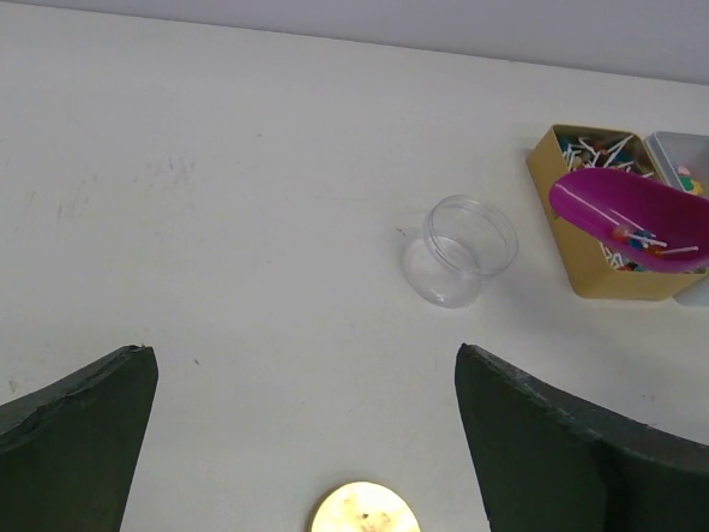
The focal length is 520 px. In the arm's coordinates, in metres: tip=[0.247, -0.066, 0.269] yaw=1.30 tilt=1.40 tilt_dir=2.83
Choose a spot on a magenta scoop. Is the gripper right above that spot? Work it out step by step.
Magenta scoop: pixel (617, 204)
Spot straight below the gripper: (236, 495)
Error right in the image ≈ 0.264 m
Error up in the image ≈ 0.196 m
Image right, in the arm's axes = (cos(yaw), sin(yaw)) = (cos(1.30), sin(1.30)) = (0.267, 0.964)
Image up, in the arm's axes = (-sin(yaw), cos(yaw)) = (-0.964, 0.267)
Move = error right × image right + error up × image up = 0.264 × (0.267, 0.964) + 0.196 × (-0.964, 0.267) = (-0.118, 0.307) m
Target = tip + move = (0.247, -0.066) + (-0.118, 0.307) = (0.129, 0.241) m
Distance to move = √((-0.118)² + 0.307²) = 0.329 m
Lined up (within 0.02 m)? 0.329 ≥ 0.02, so no
